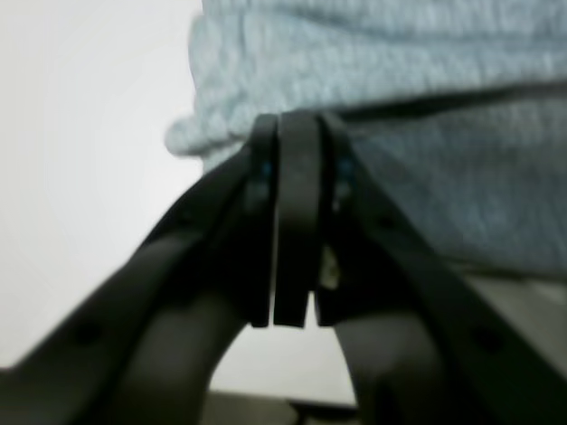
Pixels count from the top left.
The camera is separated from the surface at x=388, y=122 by 149 mm.
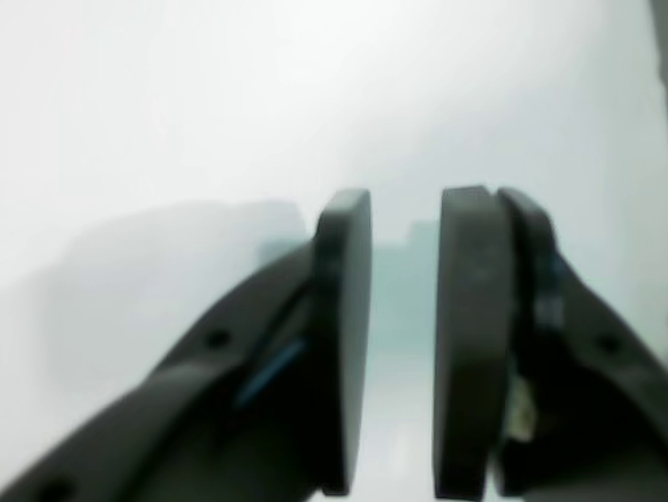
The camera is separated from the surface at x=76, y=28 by 137 mm.
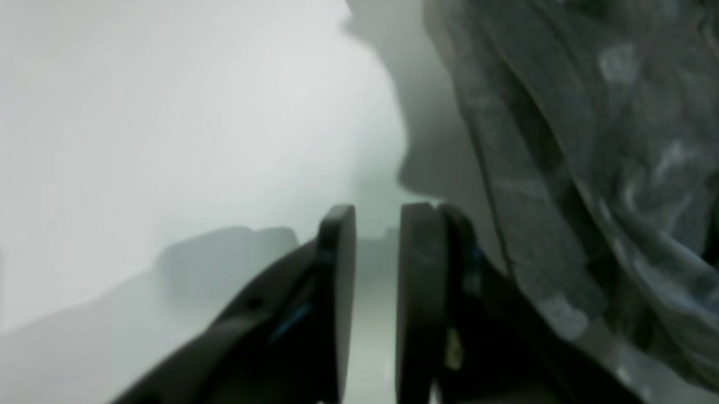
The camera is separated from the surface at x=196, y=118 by 150 mm.
